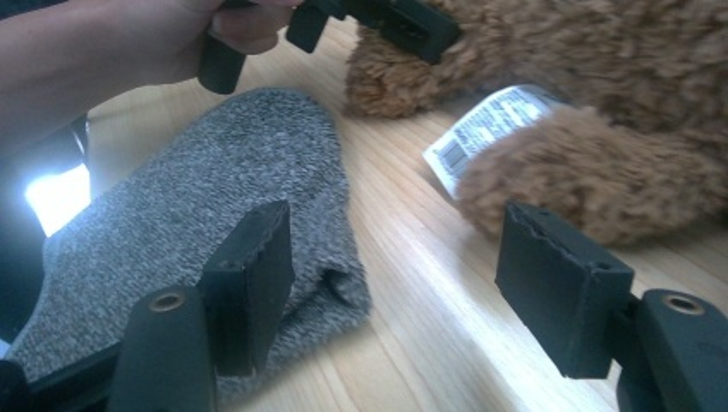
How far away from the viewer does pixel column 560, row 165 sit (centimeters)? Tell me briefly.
14.1cm from the camera.
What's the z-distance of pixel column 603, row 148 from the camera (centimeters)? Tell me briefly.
Maybe 14.2cm.
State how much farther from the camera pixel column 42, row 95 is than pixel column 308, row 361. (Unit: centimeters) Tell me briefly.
Looks like 6.8cm.
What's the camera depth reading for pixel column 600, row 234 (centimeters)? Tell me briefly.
14.1cm, roughly.
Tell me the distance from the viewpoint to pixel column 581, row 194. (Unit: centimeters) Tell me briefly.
13.9cm.
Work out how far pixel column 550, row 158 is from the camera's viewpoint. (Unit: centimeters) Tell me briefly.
14.2cm or so.
